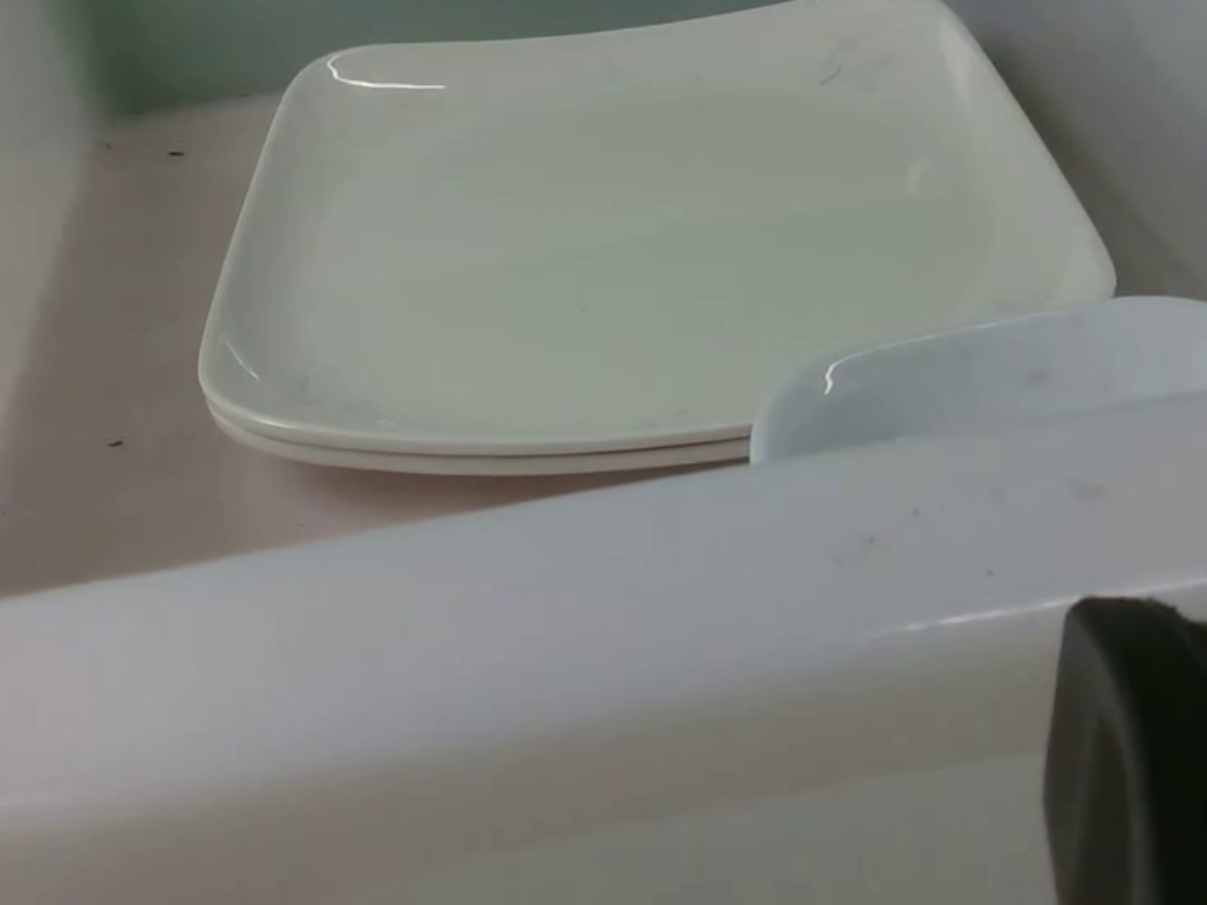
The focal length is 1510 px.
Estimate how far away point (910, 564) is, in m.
0.153
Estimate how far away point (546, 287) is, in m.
0.441
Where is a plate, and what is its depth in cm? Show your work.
Location: (633, 235)
Endpoints: (218, 290), (1073, 192)
Size in the image = sqrt((1073 - 218)^2 + (290 - 192)^2) = 861 px
Actual size: about 24.5 cm
Distance from the camera = focal length * actual size / size in the image = 1510 * 24.5 / 861 = 43.0 cm
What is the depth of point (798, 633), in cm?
14.8
